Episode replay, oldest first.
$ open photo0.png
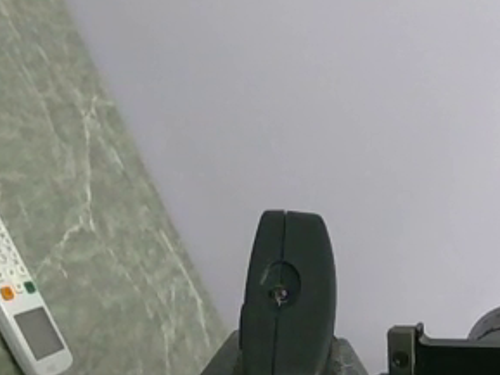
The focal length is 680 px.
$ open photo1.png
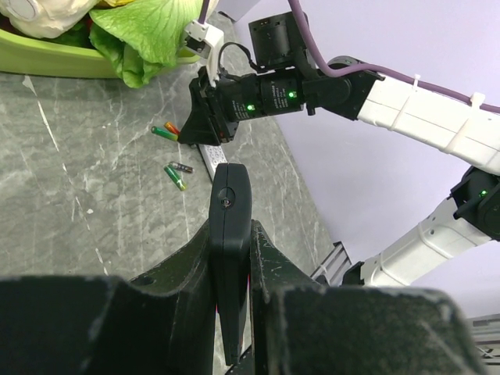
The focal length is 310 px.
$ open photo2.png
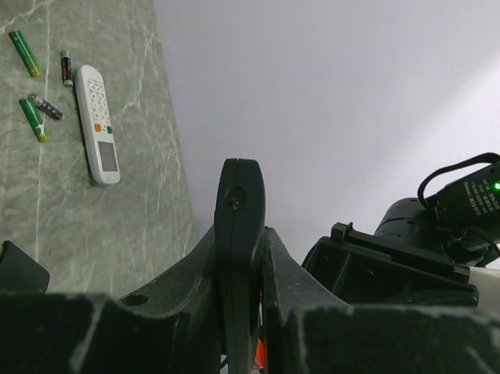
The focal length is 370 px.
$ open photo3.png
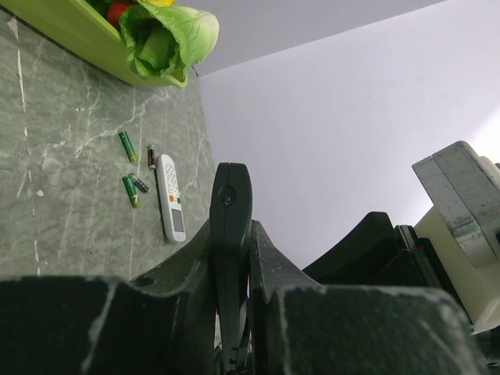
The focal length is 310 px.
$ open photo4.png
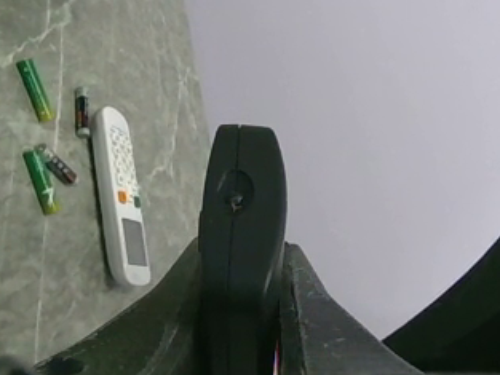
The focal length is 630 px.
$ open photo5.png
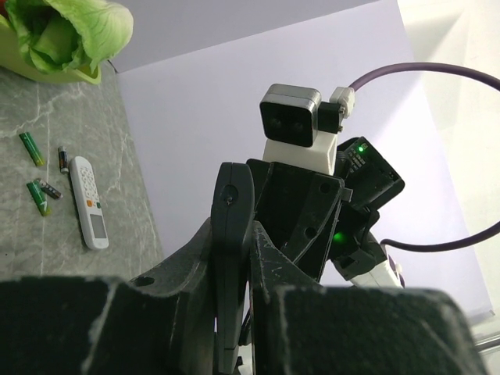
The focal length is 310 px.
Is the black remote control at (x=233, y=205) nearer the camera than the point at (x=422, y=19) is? Yep.
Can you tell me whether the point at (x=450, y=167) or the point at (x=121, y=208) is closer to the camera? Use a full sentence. For the point at (x=450, y=167) versus the point at (x=121, y=208), closer to the camera is the point at (x=121, y=208).
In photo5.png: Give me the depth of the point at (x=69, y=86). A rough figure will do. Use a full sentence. The z-distance from the camera to the point at (x=69, y=86) is 548 millimetres.
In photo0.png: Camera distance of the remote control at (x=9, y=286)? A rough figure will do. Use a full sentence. The estimated depth of the remote control at (x=9, y=286) from the camera is 504 millimetres.
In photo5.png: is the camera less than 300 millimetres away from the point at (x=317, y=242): Yep.
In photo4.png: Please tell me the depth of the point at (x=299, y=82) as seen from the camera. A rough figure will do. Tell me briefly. The point at (x=299, y=82) is at a depth of 887 millimetres.
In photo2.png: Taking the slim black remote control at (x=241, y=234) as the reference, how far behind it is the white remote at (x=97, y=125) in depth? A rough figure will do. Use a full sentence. Relative to the slim black remote control at (x=241, y=234), the white remote at (x=97, y=125) is further back by 341 millimetres.
